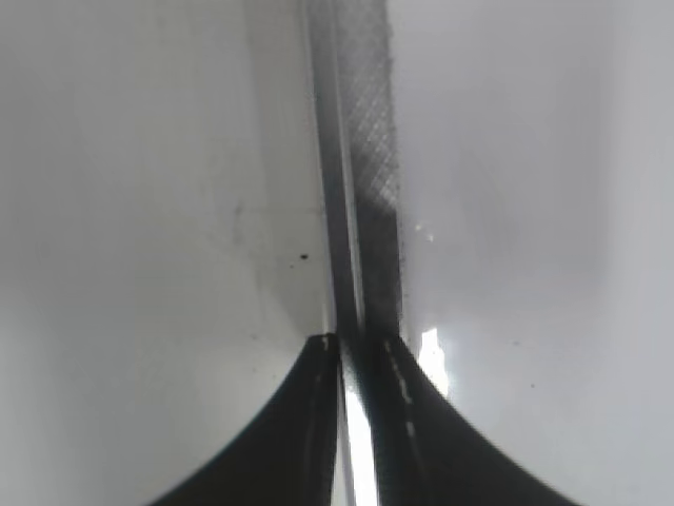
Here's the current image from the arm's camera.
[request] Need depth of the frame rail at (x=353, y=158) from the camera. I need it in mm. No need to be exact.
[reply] 111mm
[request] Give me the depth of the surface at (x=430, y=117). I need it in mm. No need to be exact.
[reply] 109mm
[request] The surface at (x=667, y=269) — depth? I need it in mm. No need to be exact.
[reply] 118mm
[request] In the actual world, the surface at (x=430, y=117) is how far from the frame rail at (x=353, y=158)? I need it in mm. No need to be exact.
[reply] 18mm
